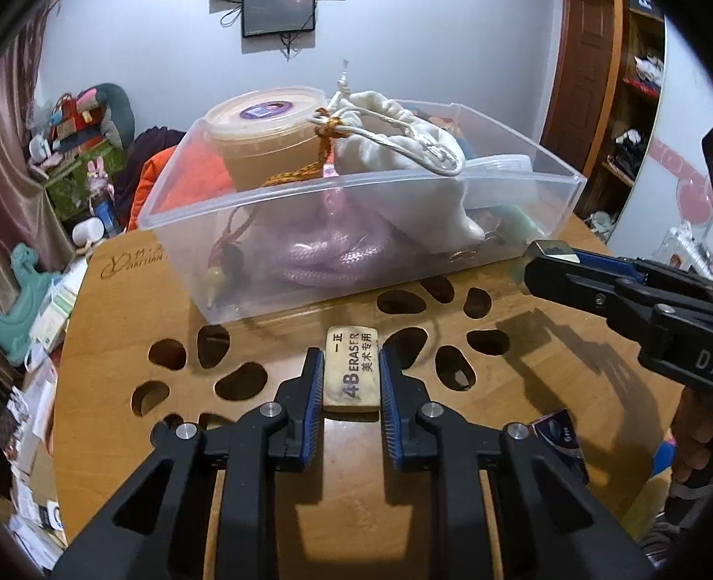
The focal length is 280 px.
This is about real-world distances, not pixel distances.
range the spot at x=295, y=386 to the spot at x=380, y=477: 5.4 centimeters
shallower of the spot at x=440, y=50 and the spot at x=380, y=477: the spot at x=380, y=477
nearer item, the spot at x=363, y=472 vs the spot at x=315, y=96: the spot at x=363, y=472
